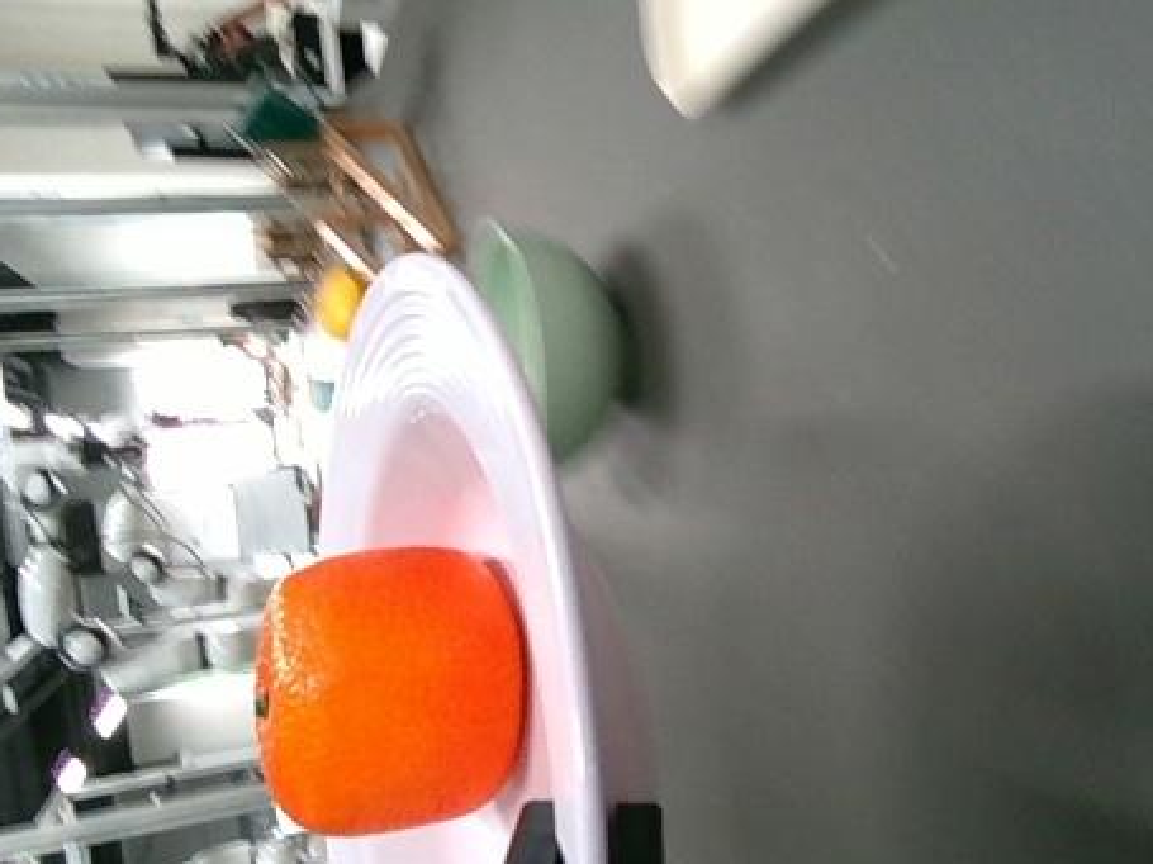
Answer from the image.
**Question:** Do you know how wide the orange seen at column 388, row 657 is? I need it in inches.
**Answer:** 2.2 inches

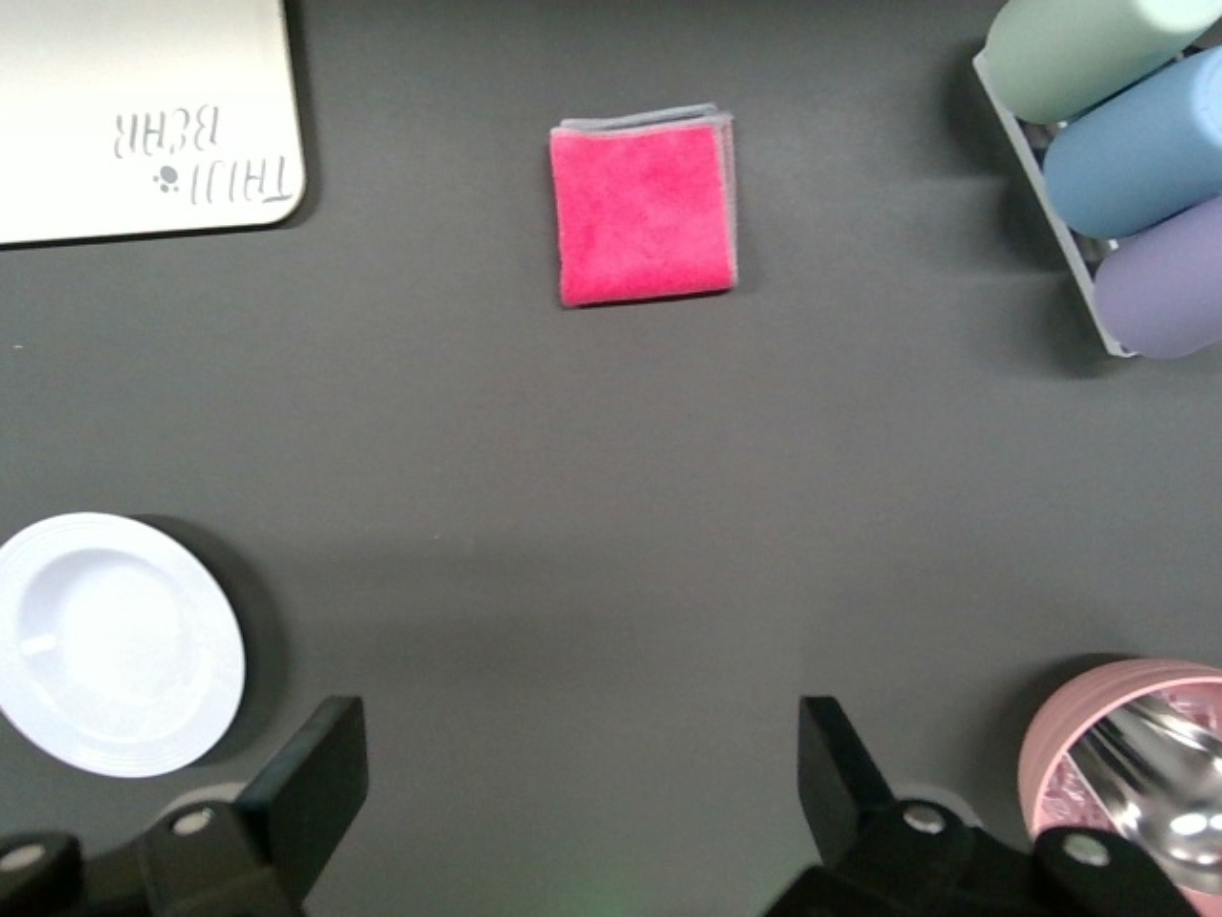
**Question:** Do you know how wide the pink cloth is? I need it in inches.
**Answer:** 4.7 inches

